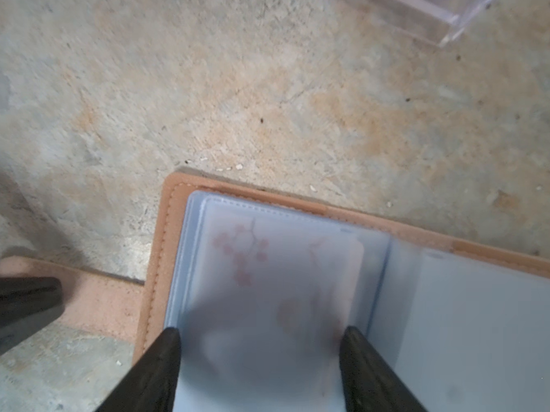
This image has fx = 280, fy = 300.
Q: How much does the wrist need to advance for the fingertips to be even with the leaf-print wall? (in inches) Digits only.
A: not in this picture
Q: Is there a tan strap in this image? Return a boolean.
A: true
